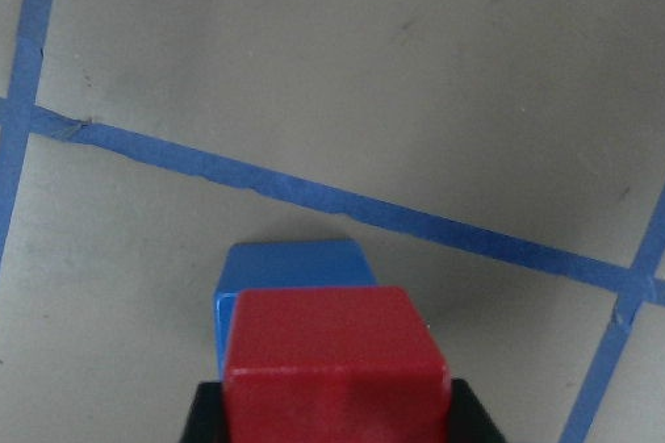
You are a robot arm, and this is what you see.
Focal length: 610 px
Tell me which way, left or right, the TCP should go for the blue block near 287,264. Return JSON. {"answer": "left"}
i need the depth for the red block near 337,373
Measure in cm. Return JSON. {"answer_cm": 13.5}
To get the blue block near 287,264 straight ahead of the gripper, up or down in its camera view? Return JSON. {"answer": "up"}
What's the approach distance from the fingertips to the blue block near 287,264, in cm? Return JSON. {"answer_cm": 4.5}
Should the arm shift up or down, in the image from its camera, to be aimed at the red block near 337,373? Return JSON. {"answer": "up"}
